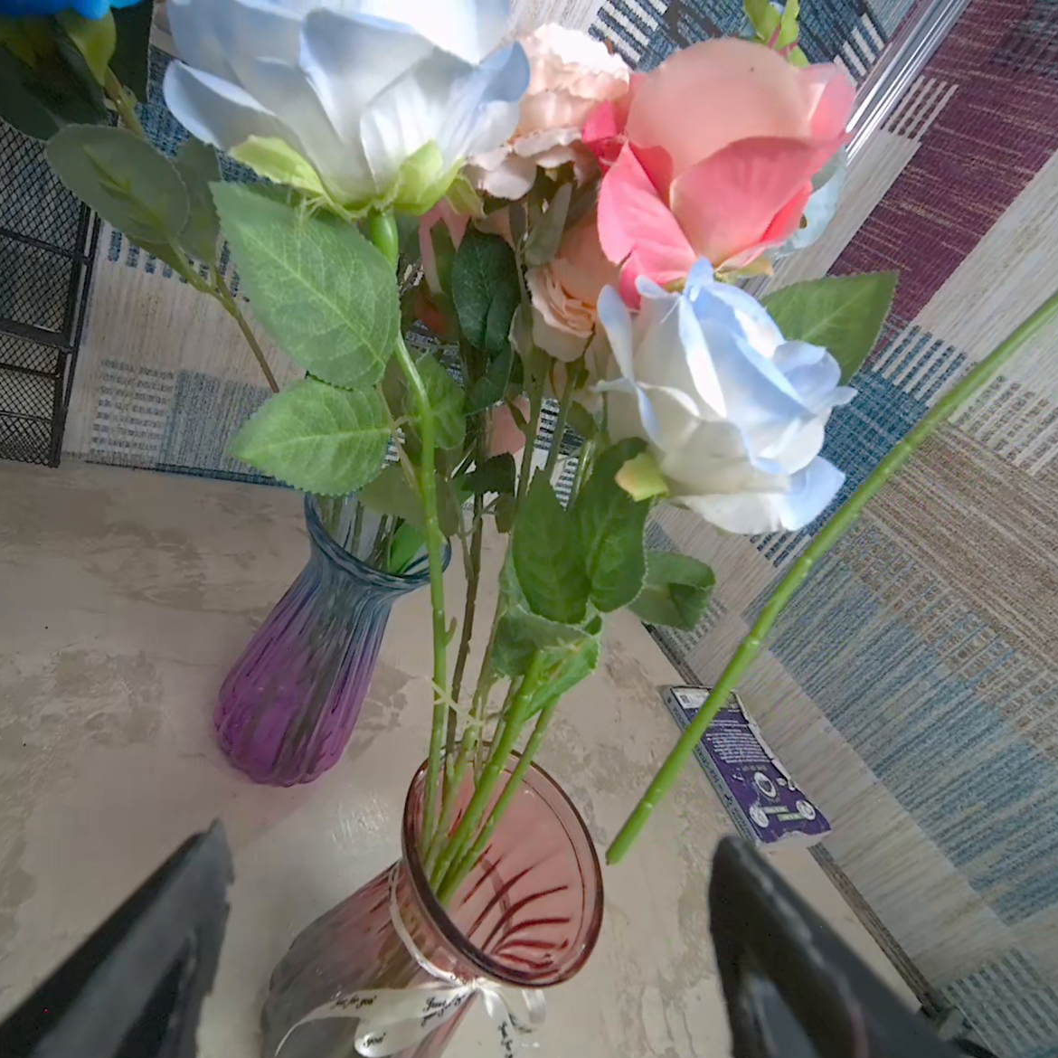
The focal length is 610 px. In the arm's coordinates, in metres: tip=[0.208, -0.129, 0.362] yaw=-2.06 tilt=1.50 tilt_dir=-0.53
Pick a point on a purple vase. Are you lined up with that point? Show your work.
Purple vase: pixel (296, 684)
Going straight down, the gripper lands: below the image
Offset right in the image ≈ -0.007 m
Offset up in the image ≈ 0.252 m
Image right, in the arm's axes = (cos(yaw), sin(yaw)) = (cos(-2.06), sin(-2.06)) = (-0.470, -0.883)
Image up, in the arm's axes = (-sin(yaw), cos(yaw)) = (0.883, -0.470)
Move = offset right × image right + offset up × image up = -0.007 × (-0.470, -0.883) + 0.252 × (0.883, -0.470) = (0.226, -0.112) m
New position = tip + move = (0.208, -0.129) + (0.226, -0.112) = (0.434, -0.241) m
Length of the move = √(0.226² + (-0.112)²) = 0.252 m
Lined up (within 0.02 m)? 0.252 ≥ 0.02, so no
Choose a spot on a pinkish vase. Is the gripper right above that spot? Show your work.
Pinkish vase: pixel (513, 932)
Going straight down, the gripper lands: below the image
Offset right in the image ≈ 0.114 m
Offset up in the image ≈ 0.096 m
Image right, in the arm's axes = (cos(yaw), sin(yaw)) = (cos(-2.06), sin(-2.06)) = (-0.470, -0.883)
Image up, in the arm's axes = (-sin(yaw), cos(yaw)) = (0.883, -0.470)
Move = offset right × image right + offset up × image up = 0.114 × (-0.470, -0.883) + 0.096 × (0.883, -0.470) = (0.031, -0.146) m
New position = tip + move = (0.208, -0.129) + (0.031, -0.146) = (0.239, -0.275) m
Length of the move = √(0.031² + (-0.146)²) = 0.149 m
Lined up (within 0.02 m)? 0.149 ≥ 0.02, so no
